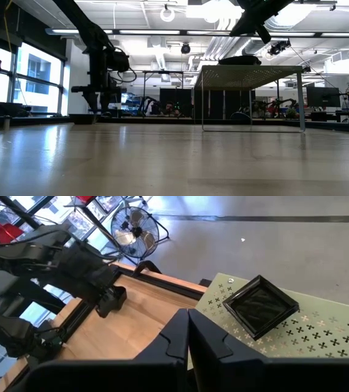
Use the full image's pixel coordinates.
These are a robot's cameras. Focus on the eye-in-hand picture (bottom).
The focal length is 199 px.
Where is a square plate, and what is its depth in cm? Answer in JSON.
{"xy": [259, 305], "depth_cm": 24.3}
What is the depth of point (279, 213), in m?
1.79
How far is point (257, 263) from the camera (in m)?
1.57
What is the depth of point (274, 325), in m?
0.22
